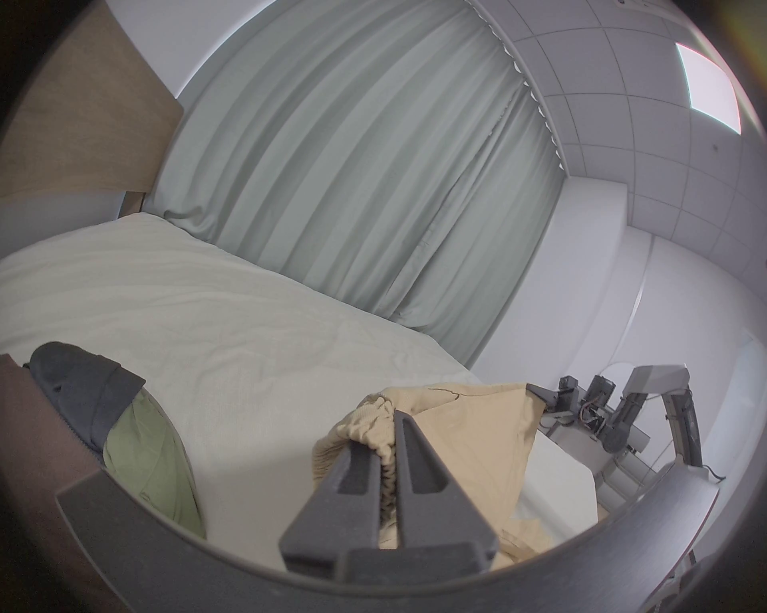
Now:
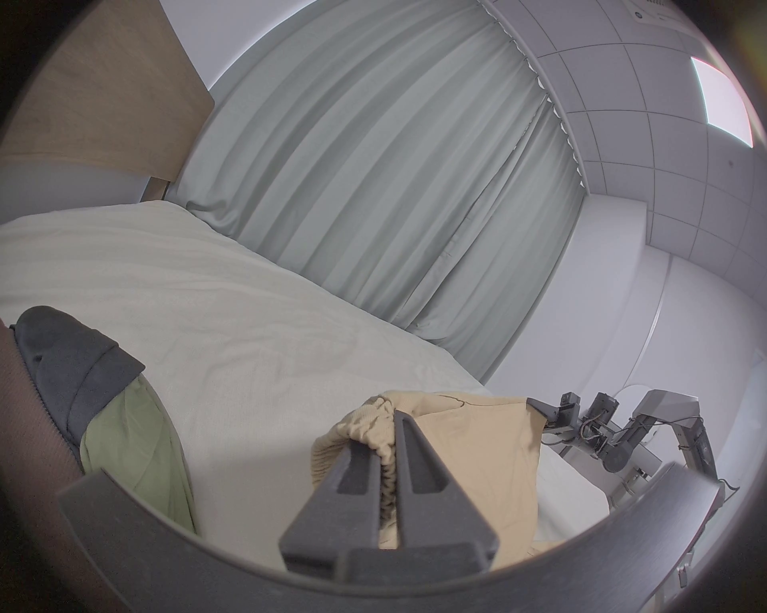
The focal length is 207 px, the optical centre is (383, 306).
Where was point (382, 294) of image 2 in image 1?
[362, 286]
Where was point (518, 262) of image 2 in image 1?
[497, 247]
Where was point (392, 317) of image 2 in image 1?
[375, 308]
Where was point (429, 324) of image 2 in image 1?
[411, 312]
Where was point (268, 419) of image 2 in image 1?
[254, 415]
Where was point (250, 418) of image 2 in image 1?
[238, 415]
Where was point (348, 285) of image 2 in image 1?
[329, 280]
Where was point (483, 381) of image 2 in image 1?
[468, 365]
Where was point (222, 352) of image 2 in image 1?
[209, 359]
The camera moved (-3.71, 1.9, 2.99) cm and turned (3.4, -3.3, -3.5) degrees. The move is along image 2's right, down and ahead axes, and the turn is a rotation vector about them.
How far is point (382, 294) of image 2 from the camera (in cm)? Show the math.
Match in image 1: (362, 286)
Lens distortion: small
With the camera's turn undone = (362, 286) rotated by (-3.4, 3.3, 3.5) degrees = (375, 298)
Parallax in x = 375 - 382 = -7 px, too small to triangulate
Depth by eye ≈ 123.1 cm
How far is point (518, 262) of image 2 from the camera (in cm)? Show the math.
Match in image 1: (497, 247)
Lens distortion: too large to triangulate
Depth by eye ≈ 154.1 cm
